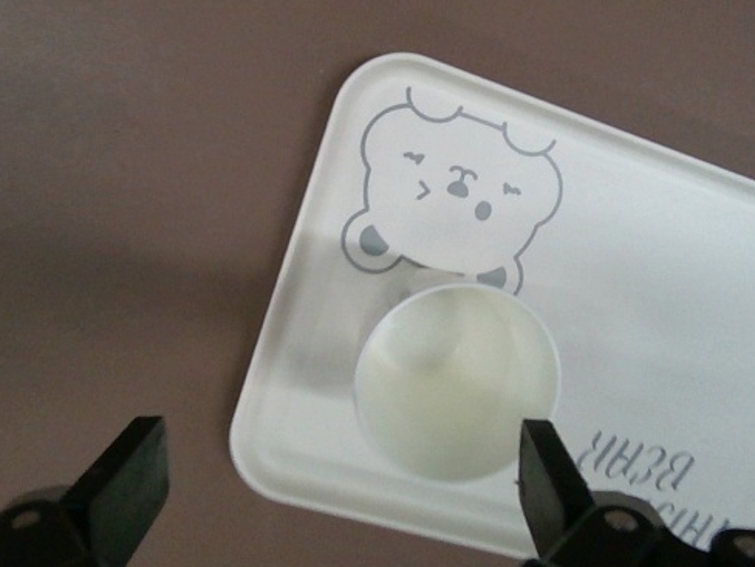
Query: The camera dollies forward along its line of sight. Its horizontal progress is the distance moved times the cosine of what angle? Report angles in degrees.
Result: 77 deg
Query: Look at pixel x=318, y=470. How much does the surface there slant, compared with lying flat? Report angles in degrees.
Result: 6 deg
